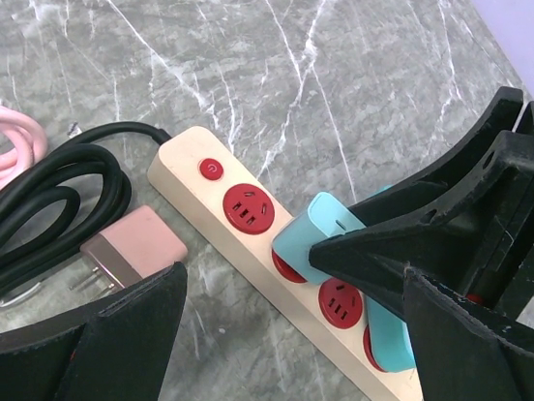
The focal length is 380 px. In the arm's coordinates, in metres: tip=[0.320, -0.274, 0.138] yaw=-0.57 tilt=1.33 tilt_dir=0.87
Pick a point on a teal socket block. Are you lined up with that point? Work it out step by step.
Teal socket block: at (325, 219)
Spot straight below the gripper: (211, 322)
Gap right in the picture ≈ 0.033 m
Gap up in the picture ≈ 0.046 m
Picture right, in the arm's axes = (cos(yaw), sin(yaw)) = (cos(-0.57), sin(-0.57)) = (0.842, -0.540)
Picture up, in the arm's axes = (-sin(yaw), cos(yaw)) = (0.540, 0.842)
Move = gap right × picture right + gap up × picture up = 0.033 × (0.842, -0.540) + 0.046 × (0.540, 0.842) = (0.053, 0.021) m
New position = tip + move = (0.320, -0.274) + (0.053, 0.021) = (0.373, -0.253) m
Distance to move = √(0.053² + 0.021²) = 0.057 m
Lined up (within 0.02 m)? 0.057 ≥ 0.02, so no
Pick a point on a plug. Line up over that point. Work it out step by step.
Plug: at (138, 245)
Spot straight below the gripper: (211, 322)
Gap right in the picture ≈ -0.054 m
Gap up in the picture ≈ 0.034 m
Picture right, in the arm's axes = (cos(yaw), sin(yaw)) = (cos(-0.57), sin(-0.57)) = (0.842, -0.540)
Picture up, in the arm's axes = (-sin(yaw), cos(yaw)) = (0.540, 0.842)
Move = gap right × picture right + gap up × picture up = -0.054 × (0.842, -0.540) + 0.034 × (0.540, 0.842) = (-0.027, 0.058) m
New position = tip + move = (0.320, -0.274) + (-0.027, 0.058) = (0.293, -0.216) m
Distance to move = √((-0.027)² + 0.058²) = 0.064 m
Already lined up (within 0.02 m)? 0.064 ≥ 0.02, so no
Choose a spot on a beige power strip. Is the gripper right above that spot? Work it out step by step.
Beige power strip: at (188, 166)
Spot straight below the gripper: (211, 322)
Gap right in the picture ≈ -0.036 m
Gap up in the picture ≈ 0.089 m
Picture right, in the arm's axes = (cos(yaw), sin(yaw)) = (cos(-0.57), sin(-0.57)) = (0.842, -0.540)
Picture up, in the arm's axes = (-sin(yaw), cos(yaw)) = (0.540, 0.842)
Move = gap right × picture right + gap up × picture up = -0.036 × (0.842, -0.540) + 0.089 × (0.540, 0.842) = (0.018, 0.094) m
New position = tip + move = (0.320, -0.274) + (0.018, 0.094) = (0.338, -0.180) m
Distance to move = √(0.018² + 0.094²) = 0.096 m
Lined up (within 0.02 m)? 0.096 ≥ 0.02, so no
